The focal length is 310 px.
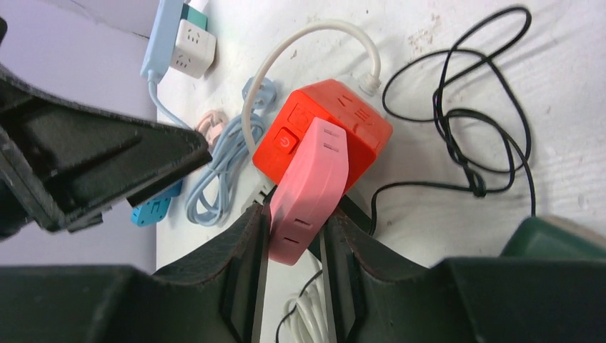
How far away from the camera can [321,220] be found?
5.08 inches

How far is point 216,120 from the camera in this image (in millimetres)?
442

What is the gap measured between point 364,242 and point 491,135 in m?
0.142

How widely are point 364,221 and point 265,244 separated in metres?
0.125

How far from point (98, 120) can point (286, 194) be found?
11.2 cm

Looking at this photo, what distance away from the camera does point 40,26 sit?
23.25 inches

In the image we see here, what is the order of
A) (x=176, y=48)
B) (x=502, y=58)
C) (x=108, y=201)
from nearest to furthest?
(x=108, y=201), (x=502, y=58), (x=176, y=48)

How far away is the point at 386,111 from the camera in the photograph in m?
0.245

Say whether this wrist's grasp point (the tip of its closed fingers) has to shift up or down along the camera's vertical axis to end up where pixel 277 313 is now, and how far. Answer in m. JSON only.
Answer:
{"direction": "down", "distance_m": 0.129}

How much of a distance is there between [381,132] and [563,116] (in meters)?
0.095

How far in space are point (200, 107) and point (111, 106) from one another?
26.1 cm

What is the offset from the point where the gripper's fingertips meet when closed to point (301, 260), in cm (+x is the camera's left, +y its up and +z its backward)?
(-0.3, -6.9, -15.2)

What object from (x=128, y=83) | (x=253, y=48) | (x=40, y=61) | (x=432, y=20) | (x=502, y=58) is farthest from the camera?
(x=128, y=83)

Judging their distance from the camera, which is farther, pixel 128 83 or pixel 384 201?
pixel 128 83

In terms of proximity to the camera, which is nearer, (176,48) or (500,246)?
(500,246)

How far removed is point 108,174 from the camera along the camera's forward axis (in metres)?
0.163

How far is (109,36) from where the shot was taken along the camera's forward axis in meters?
0.674

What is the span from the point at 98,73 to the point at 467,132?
71.4cm

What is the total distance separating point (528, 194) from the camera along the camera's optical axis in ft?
0.559

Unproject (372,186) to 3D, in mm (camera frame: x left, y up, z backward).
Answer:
(-57, -13, -248)

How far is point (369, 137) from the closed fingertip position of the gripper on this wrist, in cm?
5.4

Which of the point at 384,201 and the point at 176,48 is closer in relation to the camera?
the point at 384,201

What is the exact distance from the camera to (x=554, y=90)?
16.7 centimetres

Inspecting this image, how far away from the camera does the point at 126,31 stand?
2.303 ft

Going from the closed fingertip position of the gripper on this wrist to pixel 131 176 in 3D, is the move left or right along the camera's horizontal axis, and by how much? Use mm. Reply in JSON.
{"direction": "left", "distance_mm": 88}

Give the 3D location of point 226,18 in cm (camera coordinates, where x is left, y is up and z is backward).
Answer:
(11.6, 23.8, -47.9)

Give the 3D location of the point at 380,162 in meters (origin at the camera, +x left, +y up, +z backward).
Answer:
(-0.063, 0.007, -0.245)
